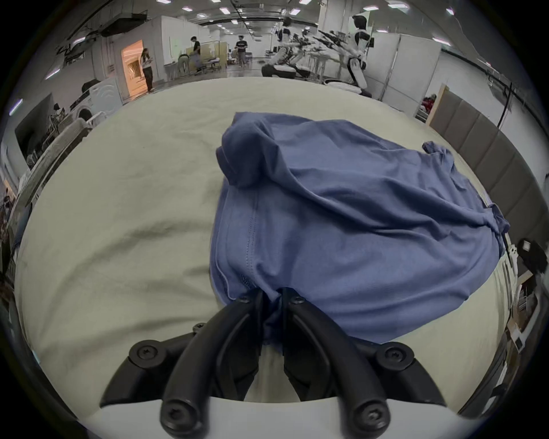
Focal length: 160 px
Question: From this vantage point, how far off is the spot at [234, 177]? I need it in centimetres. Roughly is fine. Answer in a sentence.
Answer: The distance between the lens and the spot at [234, 177] is 17 cm.

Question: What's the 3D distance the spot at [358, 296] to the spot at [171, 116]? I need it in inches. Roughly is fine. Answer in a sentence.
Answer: The direct distance between the spot at [358, 296] and the spot at [171, 116] works out to 17 in.

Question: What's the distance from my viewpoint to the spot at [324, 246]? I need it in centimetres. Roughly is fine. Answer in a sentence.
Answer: From where the picture was taken, the spot at [324, 246] is about 15 cm away.

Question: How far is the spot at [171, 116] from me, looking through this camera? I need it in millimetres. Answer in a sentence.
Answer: The estimated depth of the spot at [171, 116] from the camera is 254 mm.

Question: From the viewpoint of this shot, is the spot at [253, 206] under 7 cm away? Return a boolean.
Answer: False

